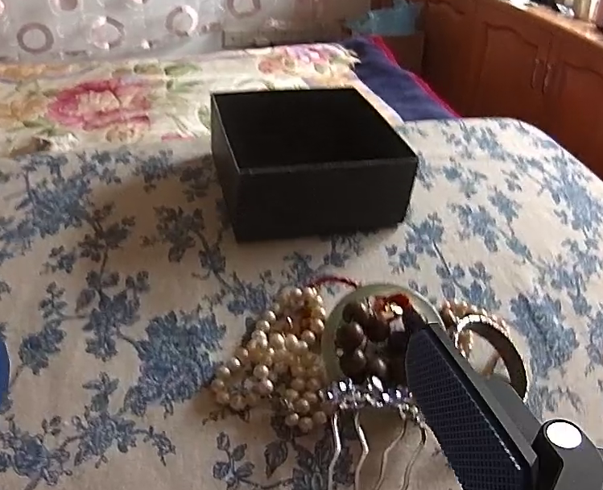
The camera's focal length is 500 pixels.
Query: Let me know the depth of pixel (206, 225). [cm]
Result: Approx. 34.6 cm
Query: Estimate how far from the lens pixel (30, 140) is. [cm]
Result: Approx. 89.6 cm
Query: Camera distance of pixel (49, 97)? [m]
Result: Approx. 1.138 m
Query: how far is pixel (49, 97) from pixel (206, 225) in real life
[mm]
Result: Approx. 1053 mm
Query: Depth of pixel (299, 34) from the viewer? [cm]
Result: Approx. 217.7 cm
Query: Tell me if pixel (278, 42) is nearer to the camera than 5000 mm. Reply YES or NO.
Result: YES
